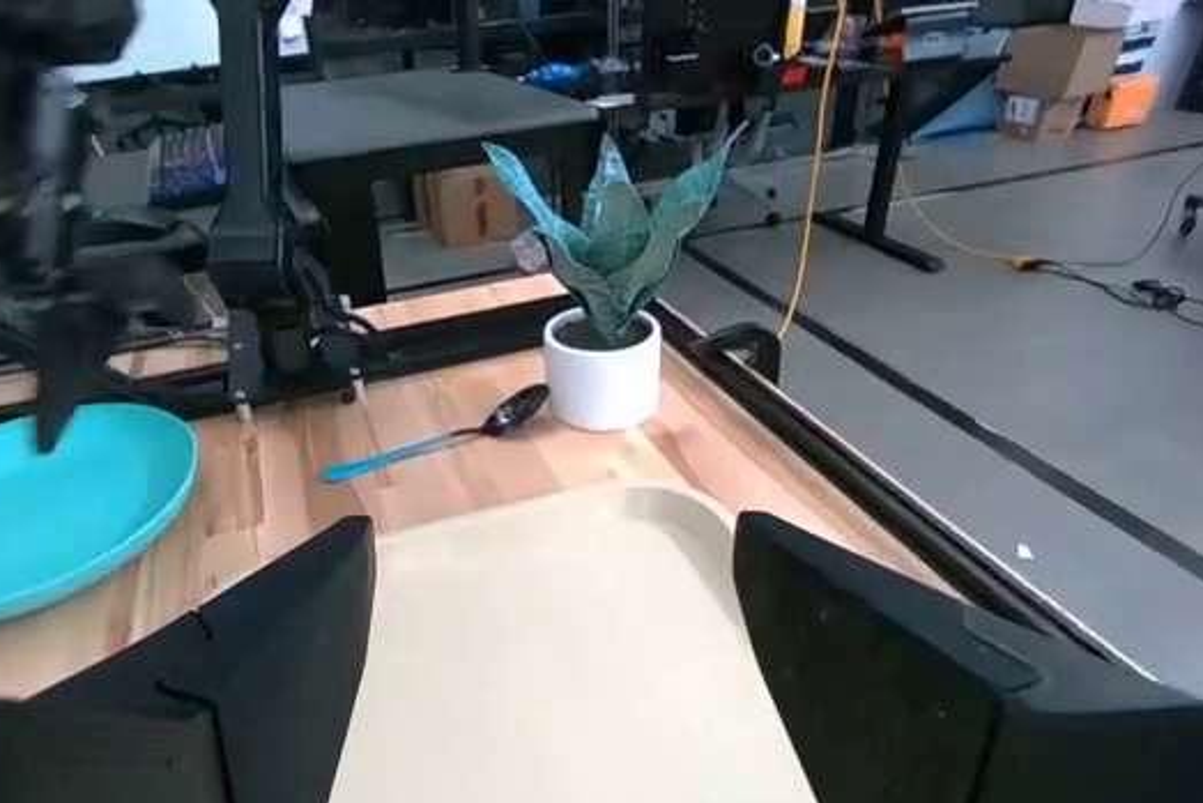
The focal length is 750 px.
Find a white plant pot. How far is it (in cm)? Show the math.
Position in the image: (603, 380)
Edges: (546, 369), (659, 369)
Size in pixels = 659 - 546 = 113 px
Physical size ≈ 9.2 cm
Depth = focal length · physical size / size in pixels = 750 · 9.2 / 113 = 61.1 cm
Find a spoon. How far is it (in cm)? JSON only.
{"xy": [520, 406], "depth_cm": 63.6}
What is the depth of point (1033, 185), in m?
3.49
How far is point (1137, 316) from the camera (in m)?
2.40
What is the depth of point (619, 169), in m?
0.55
